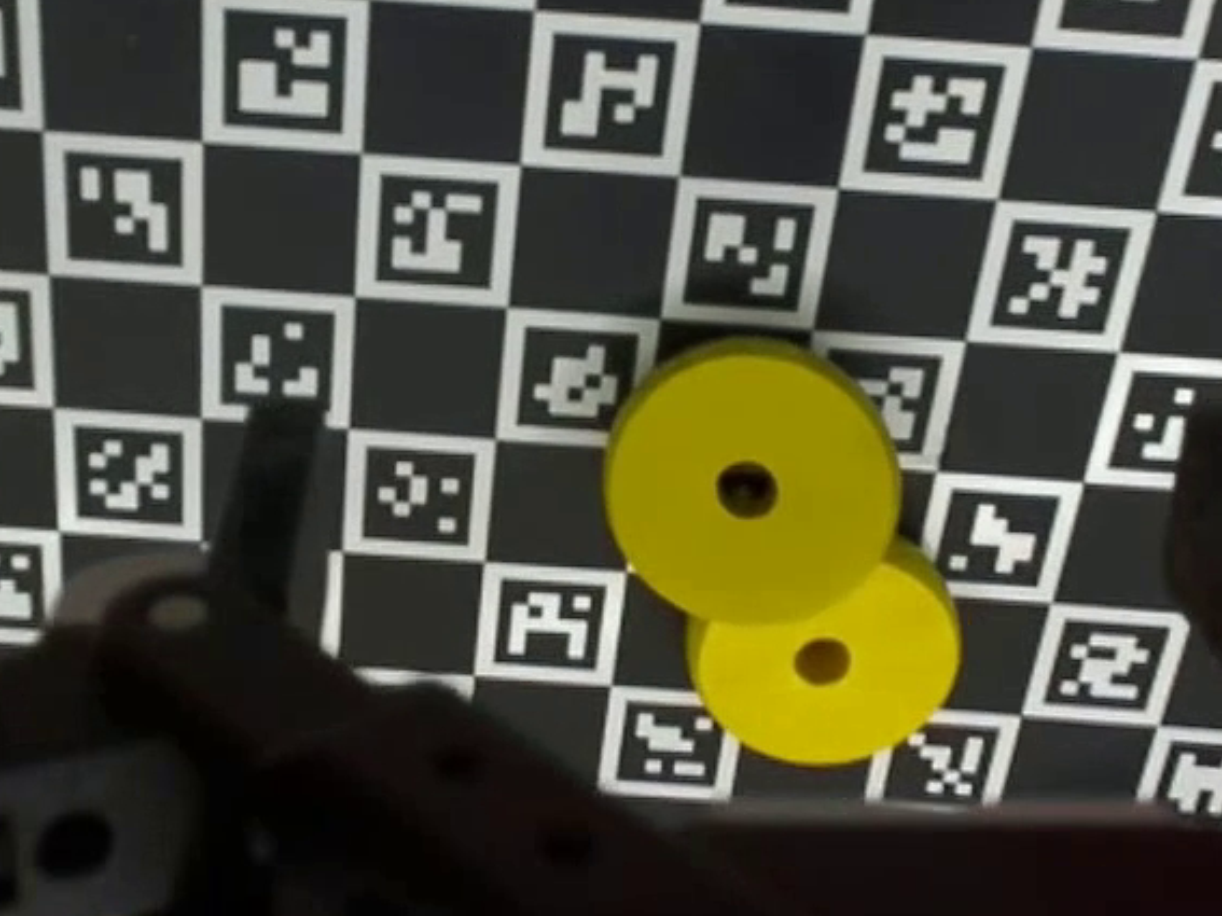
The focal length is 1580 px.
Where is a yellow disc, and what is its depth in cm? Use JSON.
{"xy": [753, 473], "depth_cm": 21.5}
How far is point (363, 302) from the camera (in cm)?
20.7
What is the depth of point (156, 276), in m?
0.206
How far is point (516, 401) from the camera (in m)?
0.212
